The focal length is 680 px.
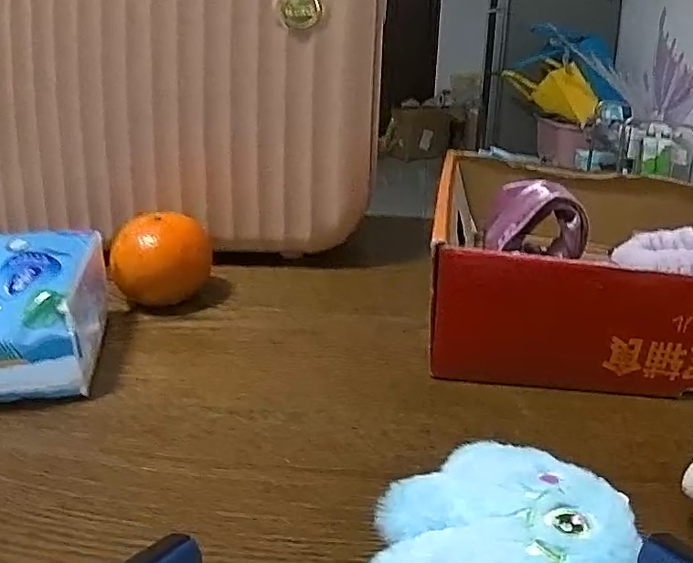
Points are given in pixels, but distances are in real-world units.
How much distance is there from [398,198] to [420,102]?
1414 mm

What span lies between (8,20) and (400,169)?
3574 millimetres

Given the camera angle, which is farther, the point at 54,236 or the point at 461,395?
the point at 54,236

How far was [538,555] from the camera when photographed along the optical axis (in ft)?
0.581

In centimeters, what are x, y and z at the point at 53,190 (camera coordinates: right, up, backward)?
(-21.1, 7.0, -45.9)

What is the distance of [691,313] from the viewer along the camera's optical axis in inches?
11.73

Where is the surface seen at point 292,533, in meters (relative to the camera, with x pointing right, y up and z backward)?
(-0.021, -0.091, -0.237)

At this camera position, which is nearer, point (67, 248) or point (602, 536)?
point (602, 536)

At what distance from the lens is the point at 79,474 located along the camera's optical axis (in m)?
0.265

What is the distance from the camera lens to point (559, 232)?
0.347 m

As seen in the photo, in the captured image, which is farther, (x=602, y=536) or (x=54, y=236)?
(x=54, y=236)

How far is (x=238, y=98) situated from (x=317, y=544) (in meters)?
0.297

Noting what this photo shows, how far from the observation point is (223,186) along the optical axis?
45.3 centimetres

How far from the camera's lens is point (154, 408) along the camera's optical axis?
31.2 cm

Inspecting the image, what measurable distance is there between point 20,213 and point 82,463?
267 mm

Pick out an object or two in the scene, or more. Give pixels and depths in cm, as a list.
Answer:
- blue plush (503, 561): 17.7 cm

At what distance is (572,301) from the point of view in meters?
0.308

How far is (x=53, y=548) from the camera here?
0.225 meters
